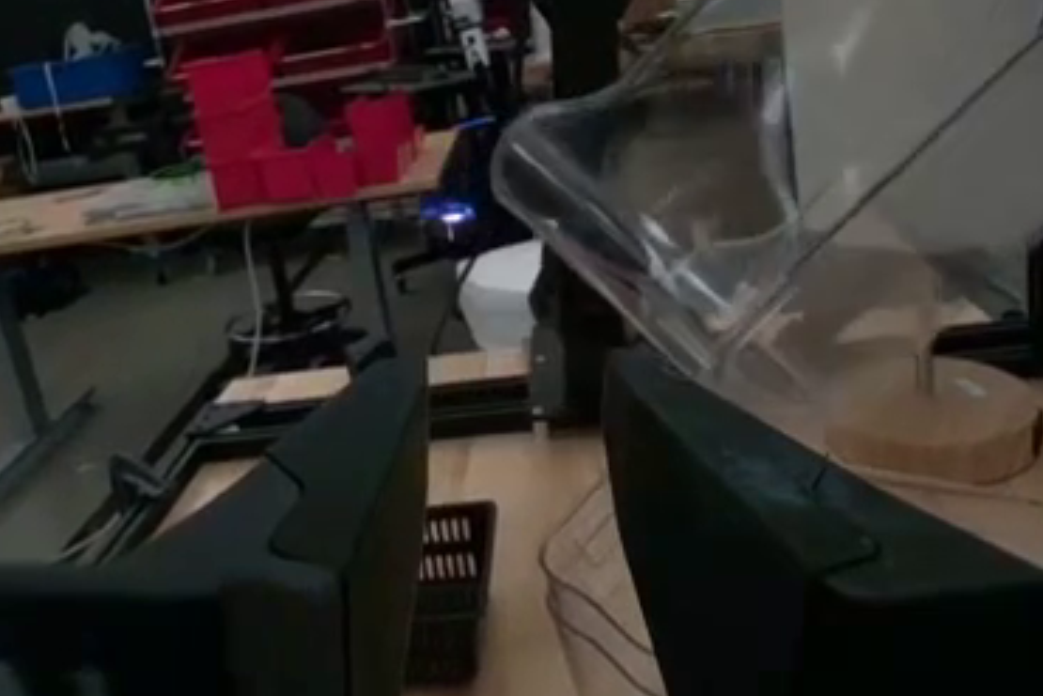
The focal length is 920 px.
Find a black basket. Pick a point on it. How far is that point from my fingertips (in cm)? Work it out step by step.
Where the fingertips would meet: at (533, 399), depth ~ 11.0 cm
Black basket: at (458, 525), depth ~ 59.0 cm
Forward = object depth - fingertip depth = 59.0 - 11.0 = 48.0 cm
Right of the fingertips ~ -0.4 cm
Down from the fingertips ~ 16.5 cm
Straight-line distance = sqrt(forward**2 + right**2 + down**2) = sqrt(48.0**2 + (-0.4)**2 + 16.5**2) = 50.8 cm
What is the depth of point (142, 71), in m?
4.560
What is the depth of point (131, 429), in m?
3.127
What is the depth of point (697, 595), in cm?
7.9
